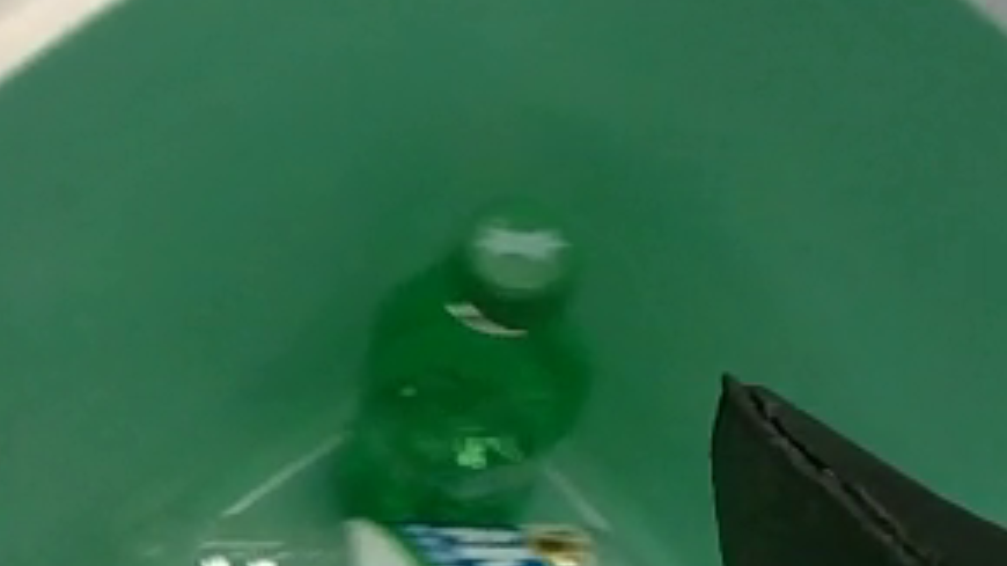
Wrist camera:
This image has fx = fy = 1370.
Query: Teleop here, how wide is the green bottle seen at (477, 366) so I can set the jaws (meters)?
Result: Close to 0.061 meters.
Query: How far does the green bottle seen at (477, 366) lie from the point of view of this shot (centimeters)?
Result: Roughly 35.5 centimeters.
